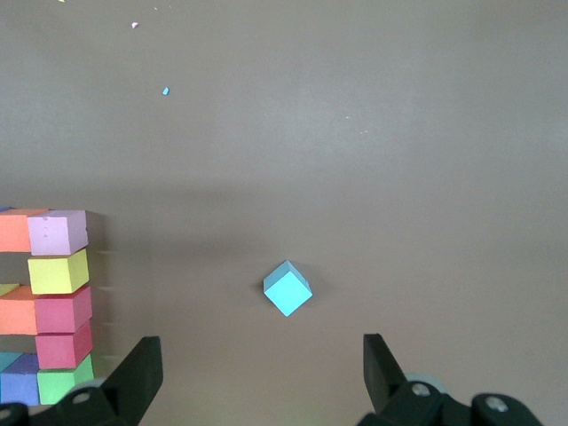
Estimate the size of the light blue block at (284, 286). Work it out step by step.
Actual size ≈ 7.6 cm
Edge pixels: (272, 272), (300, 305)
Apparent size = √((300 - 272)² + (305 - 272)²) = 43 px
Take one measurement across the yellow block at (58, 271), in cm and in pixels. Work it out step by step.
Actual size ≈ 6.3 cm
Edge pixels: (56, 256), (62, 293)
Apparent size = √((62 - 56)² + (293 - 256)²) = 37 px
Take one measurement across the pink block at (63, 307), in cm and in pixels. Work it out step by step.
Actual size ≈ 6.5 cm
Edge pixels: (62, 294), (65, 332)
Apparent size = √((65 - 62)² + (332 - 294)²) = 38 px
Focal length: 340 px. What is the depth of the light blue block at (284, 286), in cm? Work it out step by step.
Distance = focal length · actual size / apparent size = 340 · 7.6 / 43 = 60.1 cm
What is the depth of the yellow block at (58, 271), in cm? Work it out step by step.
Distance = focal length · actual size / apparent size = 340 · 6.3 / 37 = 57.9 cm
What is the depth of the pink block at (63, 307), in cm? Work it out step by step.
Distance = focal length · actual size / apparent size = 340 · 6.5 / 38 = 58.2 cm
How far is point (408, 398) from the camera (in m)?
0.101
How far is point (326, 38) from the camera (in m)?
0.565
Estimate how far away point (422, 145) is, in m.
0.605
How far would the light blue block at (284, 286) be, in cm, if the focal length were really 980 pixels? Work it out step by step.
Distance = focal length · actual size / apparent size = 980 · 7.6 / 43 = 173.2 cm
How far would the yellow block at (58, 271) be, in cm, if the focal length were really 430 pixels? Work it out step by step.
Distance = focal length · actual size / apparent size = 430 · 6.3 / 37 = 73.2 cm
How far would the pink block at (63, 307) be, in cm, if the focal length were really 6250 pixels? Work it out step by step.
Distance = focal length · actual size / apparent size = 6250 · 6.5 / 38 = 1069.1 cm
